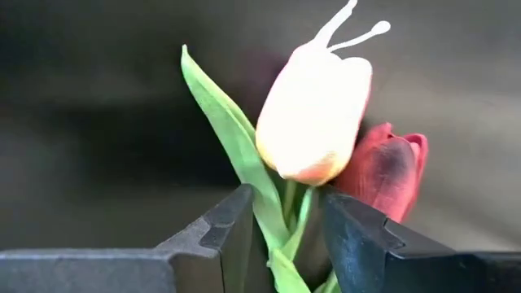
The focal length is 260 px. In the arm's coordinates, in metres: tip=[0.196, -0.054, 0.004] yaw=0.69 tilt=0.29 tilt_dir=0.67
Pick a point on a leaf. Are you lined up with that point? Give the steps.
Leaf: at (278, 220)
Spot straight below the gripper: (287, 195)
Gap right in the picture ≈ -0.006 m
Gap up in the picture ≈ -0.008 m
Picture right, in the arm's axes = (cos(yaw), sin(yaw)) = (cos(0.69), sin(0.69)) = (0.771, 0.637)
Picture up, in the arm's axes = (-sin(yaw), cos(yaw)) = (-0.637, 0.771)
Move = gap right × picture right + gap up × picture up = -0.006 × (0.771, 0.637) + (-0.008) × (-0.637, 0.771) = (0.000, -0.010) m
Goal = tip + move = (0.196, -0.054) + (0.000, -0.010) = (0.196, -0.064) m
Distance to move = √(0.000² + (-0.010)²) = 0.010 m
Lined up (within 0.02 m)? 0.010 < 0.02, so yes
